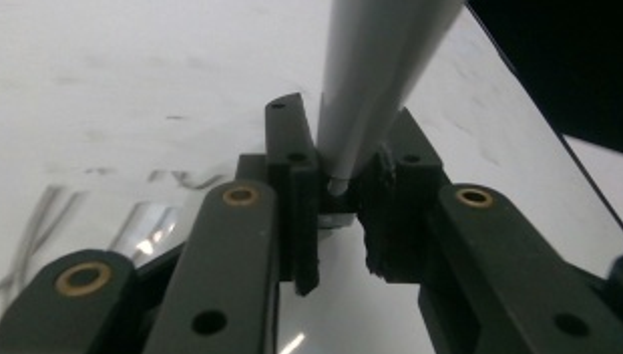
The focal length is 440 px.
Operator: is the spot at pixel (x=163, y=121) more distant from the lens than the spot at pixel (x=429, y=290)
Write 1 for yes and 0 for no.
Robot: 1
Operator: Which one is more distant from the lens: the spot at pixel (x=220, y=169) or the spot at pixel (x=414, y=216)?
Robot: The spot at pixel (x=220, y=169).
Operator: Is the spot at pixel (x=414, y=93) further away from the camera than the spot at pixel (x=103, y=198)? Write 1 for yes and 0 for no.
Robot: 1
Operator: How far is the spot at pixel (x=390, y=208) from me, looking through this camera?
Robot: 8.5 cm.
